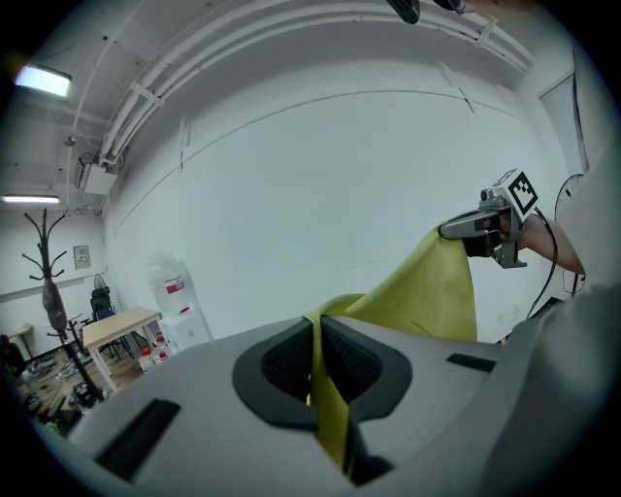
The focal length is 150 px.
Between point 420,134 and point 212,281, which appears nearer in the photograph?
point 420,134

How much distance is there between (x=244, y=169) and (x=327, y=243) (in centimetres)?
72.2

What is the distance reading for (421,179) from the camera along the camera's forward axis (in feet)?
2.19

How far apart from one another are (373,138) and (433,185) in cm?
44.0

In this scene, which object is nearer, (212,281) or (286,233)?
(286,233)

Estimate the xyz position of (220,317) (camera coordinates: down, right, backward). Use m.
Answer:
(0.560, -0.714, -0.976)

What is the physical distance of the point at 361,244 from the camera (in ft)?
2.48

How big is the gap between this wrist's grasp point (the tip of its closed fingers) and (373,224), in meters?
0.72

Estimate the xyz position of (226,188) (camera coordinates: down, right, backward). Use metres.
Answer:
(-0.396, -0.580, -0.878)

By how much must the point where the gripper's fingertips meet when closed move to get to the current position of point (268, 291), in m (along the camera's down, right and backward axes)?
(0.230, -0.280, -0.767)

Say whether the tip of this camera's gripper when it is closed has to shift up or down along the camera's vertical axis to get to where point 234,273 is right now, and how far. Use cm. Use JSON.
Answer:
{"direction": "down", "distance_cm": 12.6}

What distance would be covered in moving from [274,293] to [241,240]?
0.40 m

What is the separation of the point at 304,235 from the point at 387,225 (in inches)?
18.00

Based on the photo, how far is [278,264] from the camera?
850 millimetres

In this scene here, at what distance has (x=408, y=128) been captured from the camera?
645 millimetres

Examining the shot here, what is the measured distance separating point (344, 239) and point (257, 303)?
690mm

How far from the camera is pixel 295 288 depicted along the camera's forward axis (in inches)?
33.18

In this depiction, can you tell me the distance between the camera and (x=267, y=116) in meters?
0.79

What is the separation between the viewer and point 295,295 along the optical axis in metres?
0.85

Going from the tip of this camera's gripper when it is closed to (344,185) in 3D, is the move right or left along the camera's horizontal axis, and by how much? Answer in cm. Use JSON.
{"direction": "right", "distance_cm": 17.2}

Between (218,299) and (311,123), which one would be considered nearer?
(311,123)

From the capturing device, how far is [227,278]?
0.93m

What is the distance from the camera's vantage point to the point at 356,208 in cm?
74.8

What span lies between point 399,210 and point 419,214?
124mm

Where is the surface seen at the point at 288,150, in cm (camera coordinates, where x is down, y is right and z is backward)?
(-57.9, -13.9, -78.6)
